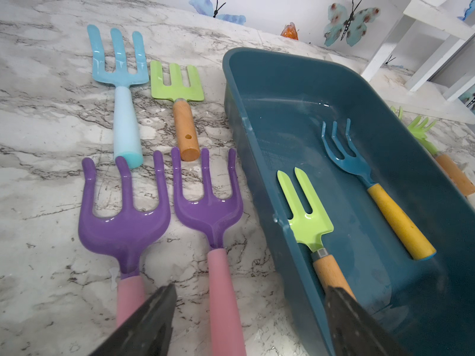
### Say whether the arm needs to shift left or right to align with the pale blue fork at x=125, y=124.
left

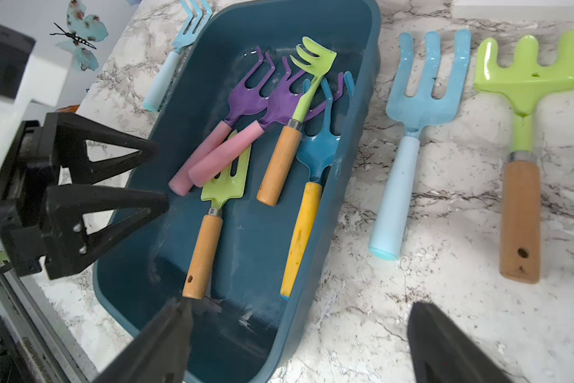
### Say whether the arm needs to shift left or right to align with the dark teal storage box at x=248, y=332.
left

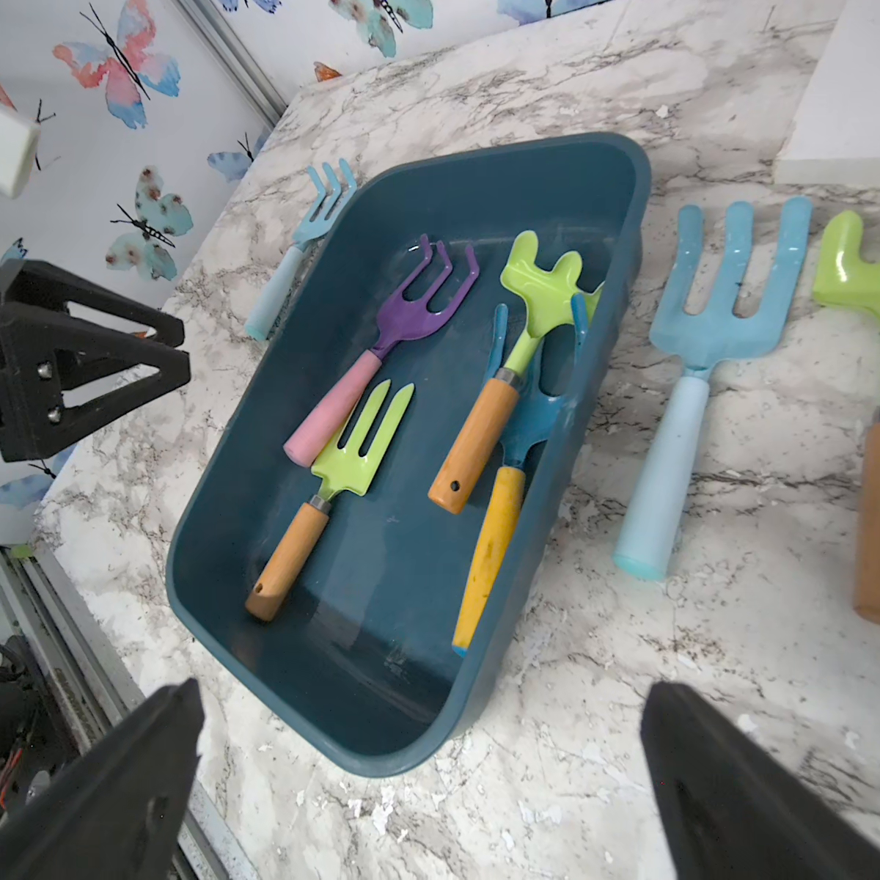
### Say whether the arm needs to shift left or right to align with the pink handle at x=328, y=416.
left

